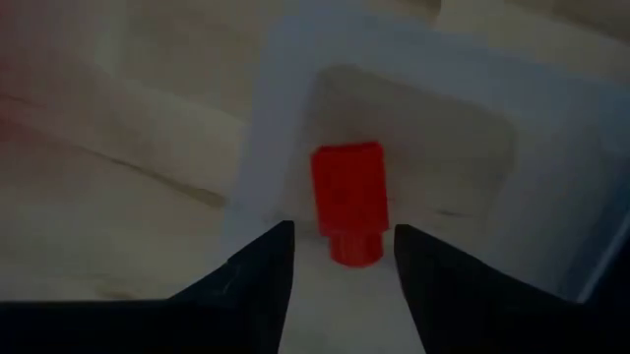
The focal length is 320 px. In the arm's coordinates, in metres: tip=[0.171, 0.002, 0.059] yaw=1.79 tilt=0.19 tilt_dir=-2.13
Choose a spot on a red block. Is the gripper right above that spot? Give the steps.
Red block: pixel (348, 197)
Spot straight below the gripper: (353, 201)
Error right in the picture ≈ -0.003 m
Error up in the picture ≈ 0.002 m
Picture right, in the arm's axes = (cos(yaw), sin(yaw)) = (cos(1.79), sin(1.79)) = (-0.217, 0.976)
Picture up, in the arm's axes = (-sin(yaw), cos(yaw)) = (-0.976, -0.217)
Move = error right × picture right + error up × picture up = -0.003 × (-0.217, 0.976) + 0.002 × (-0.976, -0.217) = (-0.001, -0.003) m
Goal = tip + move = (0.171, 0.002) + (-0.001, -0.003) = (0.170, -0.001) m
Distance to move = √((-0.001)² + (-0.003)²) = 0.003 m
Lined up (within 0.02 m)? 0.003 < 0.02, so yes
